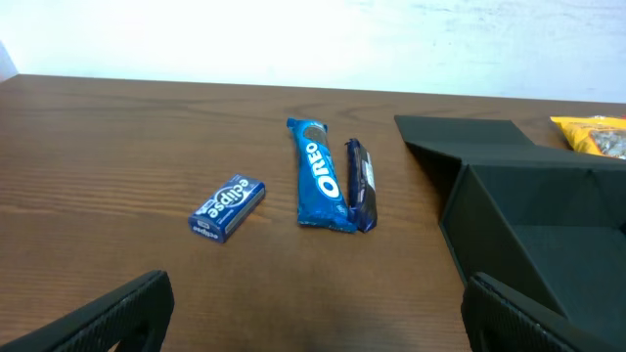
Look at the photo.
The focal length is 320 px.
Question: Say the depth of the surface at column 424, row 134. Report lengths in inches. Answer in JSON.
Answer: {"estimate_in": 19.0}

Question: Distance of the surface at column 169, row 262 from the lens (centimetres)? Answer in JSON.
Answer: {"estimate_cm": 28.1}

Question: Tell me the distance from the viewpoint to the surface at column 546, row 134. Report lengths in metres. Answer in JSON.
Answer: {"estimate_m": 0.505}

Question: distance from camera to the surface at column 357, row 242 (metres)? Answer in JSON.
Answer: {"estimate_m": 0.310}

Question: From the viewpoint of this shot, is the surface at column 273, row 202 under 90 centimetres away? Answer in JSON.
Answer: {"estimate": true}

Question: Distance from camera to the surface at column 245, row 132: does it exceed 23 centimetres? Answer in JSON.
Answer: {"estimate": true}

